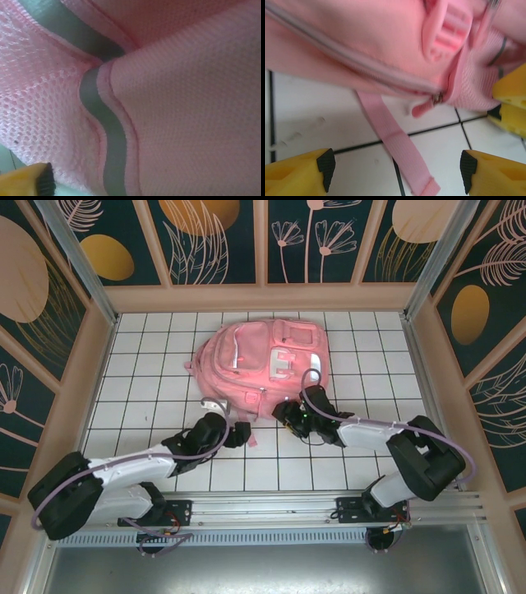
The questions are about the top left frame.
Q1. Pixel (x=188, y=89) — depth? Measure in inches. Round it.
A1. 3

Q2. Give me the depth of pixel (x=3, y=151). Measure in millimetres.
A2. 381

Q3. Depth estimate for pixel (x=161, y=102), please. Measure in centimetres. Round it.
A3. 7

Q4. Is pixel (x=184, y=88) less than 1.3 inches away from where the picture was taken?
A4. No.

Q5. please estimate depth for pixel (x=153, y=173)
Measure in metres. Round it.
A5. 0.08

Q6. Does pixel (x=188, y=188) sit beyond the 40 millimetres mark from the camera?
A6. Yes.

